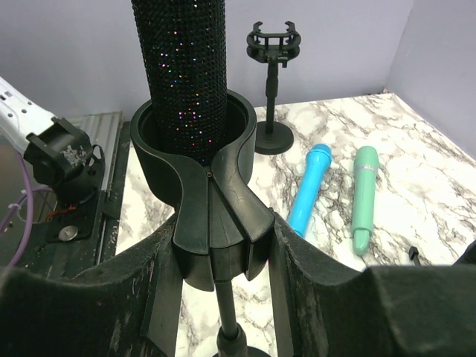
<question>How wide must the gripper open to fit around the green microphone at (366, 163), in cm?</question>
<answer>~3.2 cm</answer>
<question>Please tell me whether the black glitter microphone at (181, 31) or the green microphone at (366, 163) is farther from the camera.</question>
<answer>The green microphone</answer>
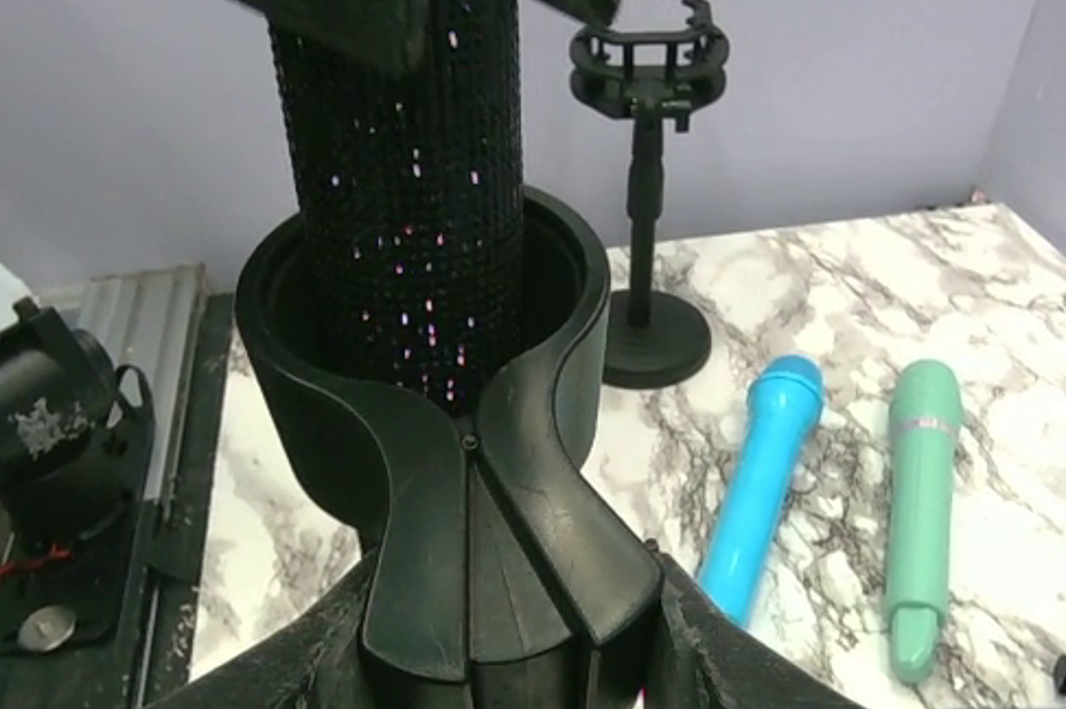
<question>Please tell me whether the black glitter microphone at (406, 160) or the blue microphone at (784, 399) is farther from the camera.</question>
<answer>The blue microphone</answer>
